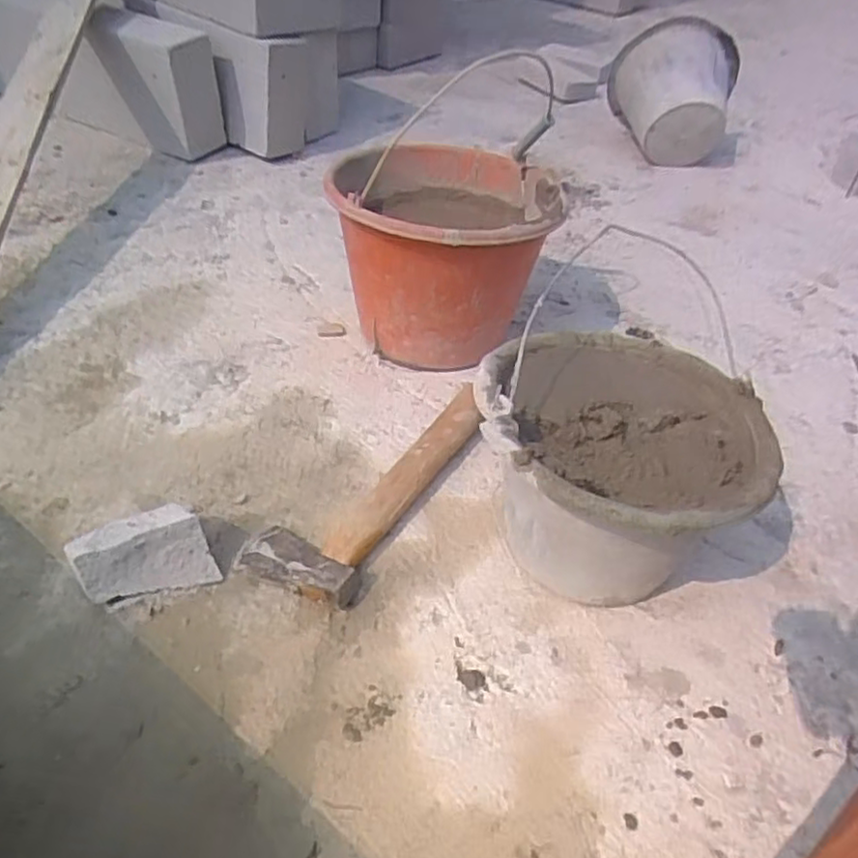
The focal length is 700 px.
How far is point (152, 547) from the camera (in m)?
0.589
